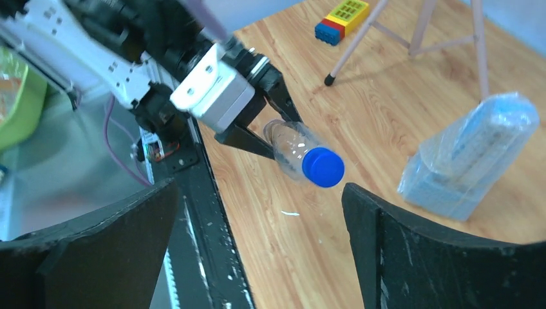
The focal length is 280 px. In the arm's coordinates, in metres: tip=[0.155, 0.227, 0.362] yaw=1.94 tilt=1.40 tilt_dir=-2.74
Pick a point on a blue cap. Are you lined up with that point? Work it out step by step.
Blue cap: at (323, 167)
Spot straight below the gripper: (306, 269)
Offset right in the image ≈ 0.036 m
Offset up in the image ≈ 0.038 m
Image right, in the arm's axes = (cos(yaw), sin(yaw)) = (cos(1.94), sin(1.94)) = (-0.361, 0.933)
Image up, in the arm's axes = (-sin(yaw), cos(yaw)) = (-0.933, -0.361)
Move = offset right × image right + offset up × image up = 0.036 × (-0.361, 0.933) + 0.038 × (-0.933, -0.361) = (-0.048, 0.020) m
Target = tip + move = (0.155, 0.227) + (-0.048, 0.020) = (0.107, 0.247) m
Distance to move = √((-0.048)² + 0.020²) = 0.052 m
Lined up (within 0.02 m)? 0.052 ≥ 0.02, so no
